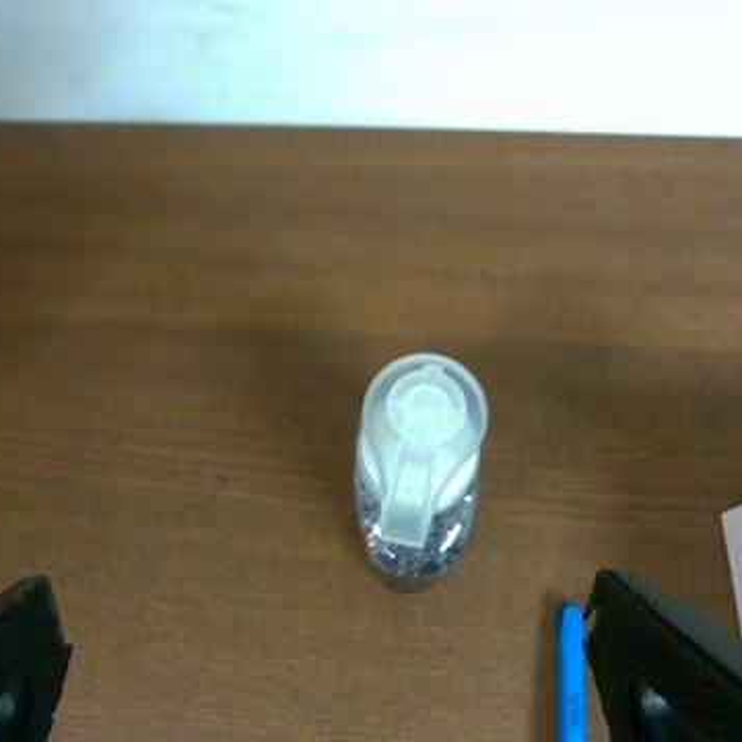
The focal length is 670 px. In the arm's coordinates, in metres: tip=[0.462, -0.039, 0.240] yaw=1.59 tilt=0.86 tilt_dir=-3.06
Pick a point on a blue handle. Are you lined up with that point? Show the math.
Blue handle: at (571, 672)
Where the gripper would land, going straight down: (367, 642)
Gap right in the picture: about 0.093 m
Gap up in the picture: about -0.013 m
Picture right, in the arm's axes = (cos(yaw), sin(yaw)) = (cos(1.59), sin(1.59)) = (-0.019, 1.000)
Picture up, in the arm's axes = (-sin(yaw), cos(yaw)) = (-1.000, -0.019)
Move = gap right * picture right + gap up * picture up = 0.093 * (-0.019, 1.000) + (-0.013) * (-1.000, -0.019) = (0.011, 0.093) m
Goal = tip + move = (0.462, -0.039) + (0.011, 0.093) = (0.473, 0.054) m
Distance to move = sqrt(0.011^2 + 0.093^2) = 0.094 m
Lined up (within 0.02 m)? 0.094 >= 0.02, so no
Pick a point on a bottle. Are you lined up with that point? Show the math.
Bottle: at (425, 402)
Where the gripper would land, going straight down: (367, 642)
Gap right in the picture: about 0.021 m
Gap up in the picture: about 0.063 m
Picture right, in the arm's axes = (cos(yaw), sin(yaw)) = (cos(1.59), sin(1.59)) = (-0.019, 1.000)
Picture up, in the arm's axes = (-sin(yaw), cos(yaw)) = (-1.000, -0.019)
Move = gap right * picture right + gap up * picture up = 0.021 * (-0.019, 1.000) + 0.063 * (-1.000, -0.019) = (-0.063, 0.020) m
Goal = tip + move = (0.462, -0.039) + (-0.063, 0.020) = (0.399, -0.019) m
Distance to move = sqrt((-0.063)^2 + 0.020^2) = 0.066 m
Lined up (within 0.02 m)? 0.066 >= 0.02, so no
